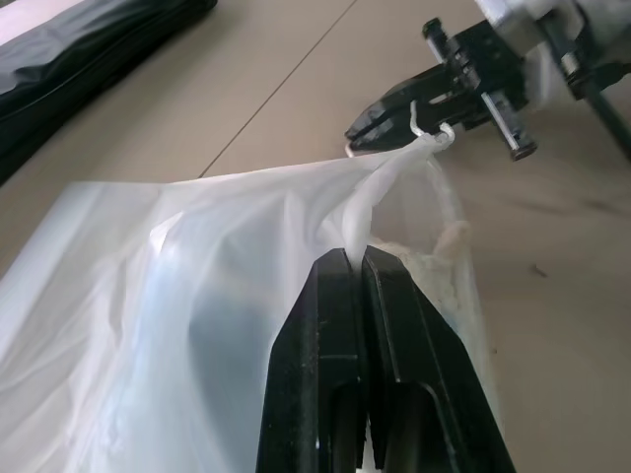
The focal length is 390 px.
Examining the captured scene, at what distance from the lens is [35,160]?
0.286 m

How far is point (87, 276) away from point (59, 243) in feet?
0.121

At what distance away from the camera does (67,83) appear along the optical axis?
28.2 centimetres

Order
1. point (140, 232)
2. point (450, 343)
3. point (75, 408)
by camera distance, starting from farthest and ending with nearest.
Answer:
point (140, 232) → point (75, 408) → point (450, 343)

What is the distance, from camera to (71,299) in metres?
0.206

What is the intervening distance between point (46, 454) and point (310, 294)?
160mm

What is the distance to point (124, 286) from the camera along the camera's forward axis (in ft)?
0.671

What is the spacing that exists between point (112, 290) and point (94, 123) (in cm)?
17.2

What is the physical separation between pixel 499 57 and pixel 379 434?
0.659ft

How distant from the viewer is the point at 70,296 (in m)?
0.208

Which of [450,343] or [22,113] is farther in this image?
[22,113]

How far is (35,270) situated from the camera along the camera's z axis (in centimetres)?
22.2

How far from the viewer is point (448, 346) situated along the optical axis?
6.2cm

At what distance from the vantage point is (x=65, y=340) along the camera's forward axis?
19.1 cm

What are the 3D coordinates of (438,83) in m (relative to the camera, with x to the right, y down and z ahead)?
(0.068, -0.086, 0.215)

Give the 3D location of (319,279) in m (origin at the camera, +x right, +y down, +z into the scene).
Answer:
(0.001, 0.008, 0.075)

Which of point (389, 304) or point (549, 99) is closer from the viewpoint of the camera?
point (389, 304)

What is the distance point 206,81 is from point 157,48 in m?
0.077

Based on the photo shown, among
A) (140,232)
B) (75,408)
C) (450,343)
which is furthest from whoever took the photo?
(140,232)

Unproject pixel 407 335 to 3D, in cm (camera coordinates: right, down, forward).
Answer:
(1.5, 1.6, 6.3)

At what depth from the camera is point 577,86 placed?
19.1 cm

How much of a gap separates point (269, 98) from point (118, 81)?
0.142 metres
